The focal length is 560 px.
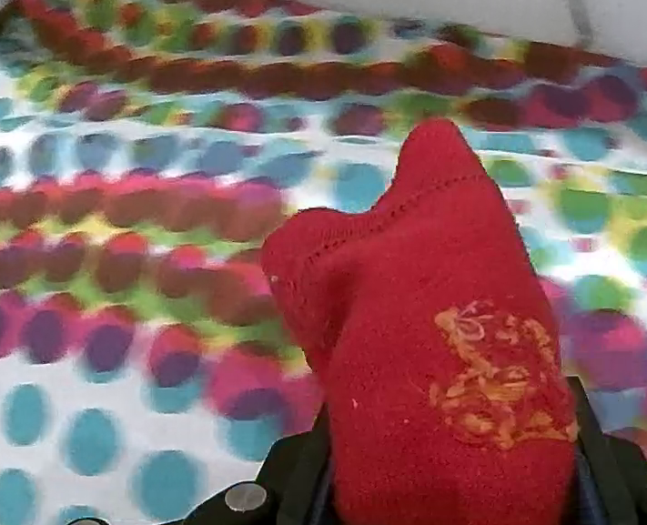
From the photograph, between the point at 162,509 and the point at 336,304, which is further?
the point at 162,509

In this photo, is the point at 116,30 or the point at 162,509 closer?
the point at 162,509

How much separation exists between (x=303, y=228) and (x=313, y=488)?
6.8 centimetres

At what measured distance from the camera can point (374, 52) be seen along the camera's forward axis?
293 mm

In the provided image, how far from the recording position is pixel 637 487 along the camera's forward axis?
0.231 feet

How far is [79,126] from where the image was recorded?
0.299 meters

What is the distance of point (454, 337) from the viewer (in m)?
0.084

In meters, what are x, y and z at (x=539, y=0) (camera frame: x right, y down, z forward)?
(0.108, -0.140, 0.256)

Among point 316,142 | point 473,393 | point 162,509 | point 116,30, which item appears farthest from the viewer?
point 116,30

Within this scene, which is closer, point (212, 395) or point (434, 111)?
point (212, 395)

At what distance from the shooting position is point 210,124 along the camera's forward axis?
28.3 centimetres

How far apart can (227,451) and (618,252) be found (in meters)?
0.168

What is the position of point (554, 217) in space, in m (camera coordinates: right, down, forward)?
(0.095, -0.019, 0.217)

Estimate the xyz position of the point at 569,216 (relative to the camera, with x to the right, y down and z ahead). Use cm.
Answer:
(10.1, -1.9, 21.5)

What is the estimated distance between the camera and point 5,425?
20.2 cm

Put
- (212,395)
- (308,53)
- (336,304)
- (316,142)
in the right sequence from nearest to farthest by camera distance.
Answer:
1. (336,304)
2. (212,395)
3. (316,142)
4. (308,53)

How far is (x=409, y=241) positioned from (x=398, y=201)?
0.061 ft

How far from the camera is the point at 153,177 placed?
0.879ft

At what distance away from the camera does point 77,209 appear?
265 millimetres

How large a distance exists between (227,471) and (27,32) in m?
0.358

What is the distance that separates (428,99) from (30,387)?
230mm

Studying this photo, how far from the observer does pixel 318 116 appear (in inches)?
10.75

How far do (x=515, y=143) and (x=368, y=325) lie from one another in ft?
0.600
